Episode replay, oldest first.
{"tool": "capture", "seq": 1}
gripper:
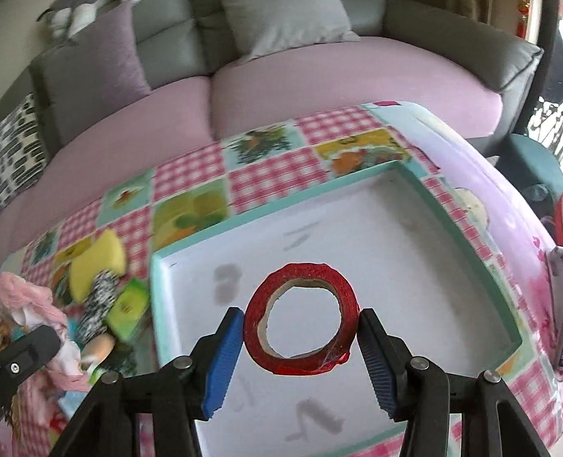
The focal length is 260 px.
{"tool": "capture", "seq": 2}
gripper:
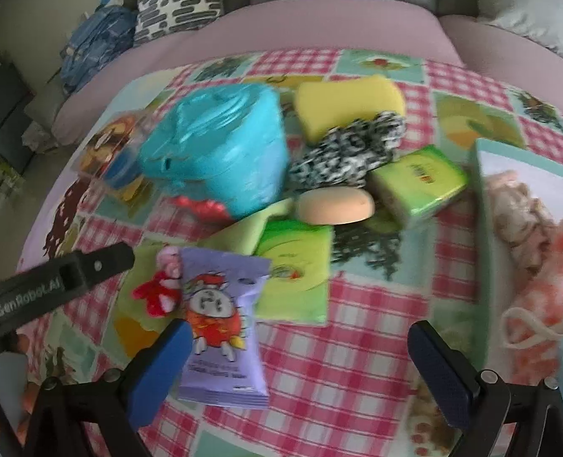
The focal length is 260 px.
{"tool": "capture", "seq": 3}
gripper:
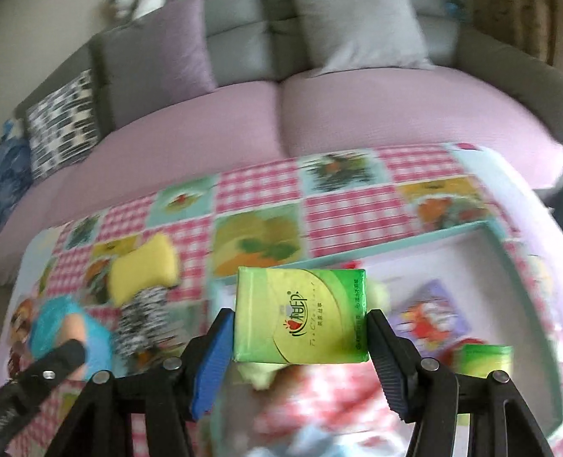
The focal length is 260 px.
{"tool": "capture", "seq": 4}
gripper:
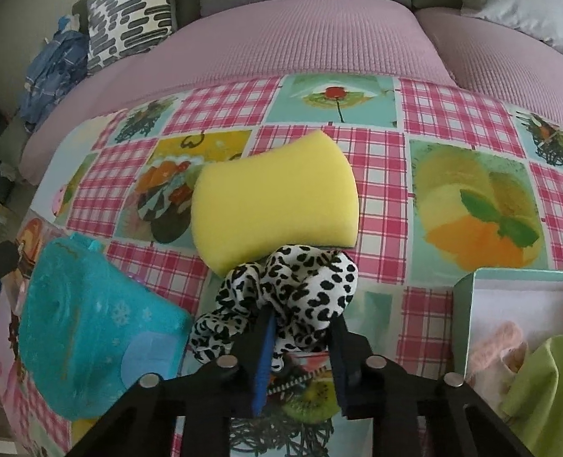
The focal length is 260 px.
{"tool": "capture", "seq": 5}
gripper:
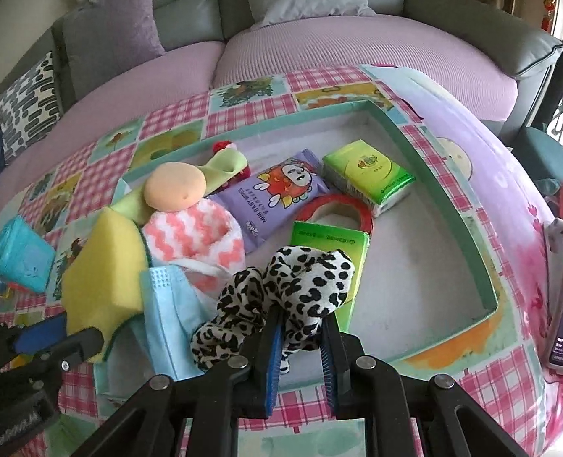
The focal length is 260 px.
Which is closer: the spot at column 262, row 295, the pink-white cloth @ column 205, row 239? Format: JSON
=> {"estimate": "spot at column 262, row 295"}
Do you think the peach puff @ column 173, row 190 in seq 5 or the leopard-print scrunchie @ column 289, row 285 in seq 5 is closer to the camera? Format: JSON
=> {"estimate": "leopard-print scrunchie"}
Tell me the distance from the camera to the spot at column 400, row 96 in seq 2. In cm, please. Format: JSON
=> {"estimate_cm": 19.1}
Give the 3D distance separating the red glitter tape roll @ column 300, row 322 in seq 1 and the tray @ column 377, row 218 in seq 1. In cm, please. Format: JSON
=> {"estimate_cm": 13.2}
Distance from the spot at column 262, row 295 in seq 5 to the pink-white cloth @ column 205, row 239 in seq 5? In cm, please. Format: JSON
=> {"estimate_cm": 7.8}
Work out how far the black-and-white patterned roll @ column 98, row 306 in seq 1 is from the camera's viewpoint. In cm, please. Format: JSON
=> {"estimate_cm": 23.2}
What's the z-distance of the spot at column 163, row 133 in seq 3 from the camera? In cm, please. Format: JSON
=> {"estimate_cm": 59.5}
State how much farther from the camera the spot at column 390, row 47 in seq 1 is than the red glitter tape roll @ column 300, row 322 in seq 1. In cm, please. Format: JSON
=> {"estimate_cm": 39.1}
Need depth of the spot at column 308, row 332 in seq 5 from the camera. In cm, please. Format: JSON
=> {"estimate_cm": 9.6}
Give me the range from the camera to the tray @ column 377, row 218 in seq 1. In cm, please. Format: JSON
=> {"estimate_cm": 25.4}
